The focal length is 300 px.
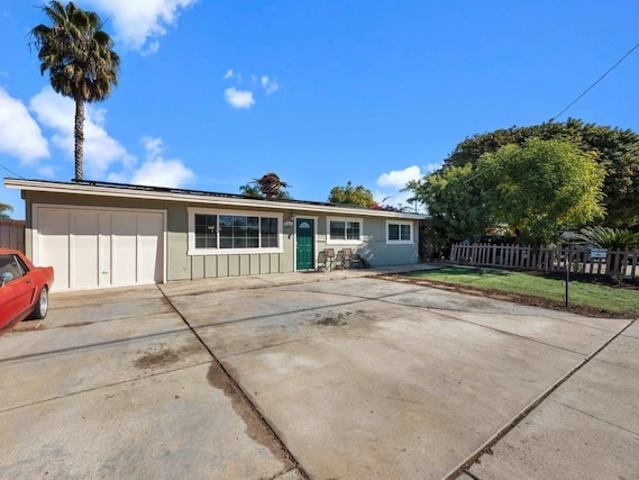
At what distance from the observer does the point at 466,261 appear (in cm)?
1521

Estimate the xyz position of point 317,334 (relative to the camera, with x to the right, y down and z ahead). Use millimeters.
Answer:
(-48, 1408, 4455)

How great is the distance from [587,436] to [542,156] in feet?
38.2

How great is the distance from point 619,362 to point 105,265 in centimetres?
1031

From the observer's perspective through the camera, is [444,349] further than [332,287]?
No

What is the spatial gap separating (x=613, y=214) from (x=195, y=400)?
2687cm

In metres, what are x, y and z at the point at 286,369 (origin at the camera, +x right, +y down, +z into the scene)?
(-0.37, 1.42, 3.27)

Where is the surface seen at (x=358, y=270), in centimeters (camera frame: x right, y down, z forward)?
(160, 128, 1262)

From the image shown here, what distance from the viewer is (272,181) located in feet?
75.0

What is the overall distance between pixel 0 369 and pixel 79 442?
2011 mm

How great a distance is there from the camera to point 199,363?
333cm

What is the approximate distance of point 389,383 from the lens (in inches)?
119

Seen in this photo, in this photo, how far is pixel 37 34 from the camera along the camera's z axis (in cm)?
1132

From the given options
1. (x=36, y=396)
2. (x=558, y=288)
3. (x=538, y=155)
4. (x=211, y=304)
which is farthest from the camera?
(x=538, y=155)

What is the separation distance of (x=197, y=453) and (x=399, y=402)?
1.68 m

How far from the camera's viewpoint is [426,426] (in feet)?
7.76

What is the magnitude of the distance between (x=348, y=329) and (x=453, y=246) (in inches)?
515

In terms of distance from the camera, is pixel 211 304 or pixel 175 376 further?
pixel 211 304

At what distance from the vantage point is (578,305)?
6735 mm

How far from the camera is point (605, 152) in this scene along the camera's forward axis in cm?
2037

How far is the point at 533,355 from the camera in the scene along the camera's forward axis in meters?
3.91

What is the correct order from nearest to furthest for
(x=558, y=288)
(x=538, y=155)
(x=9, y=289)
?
(x=9, y=289)
(x=558, y=288)
(x=538, y=155)

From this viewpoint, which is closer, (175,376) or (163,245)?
(175,376)
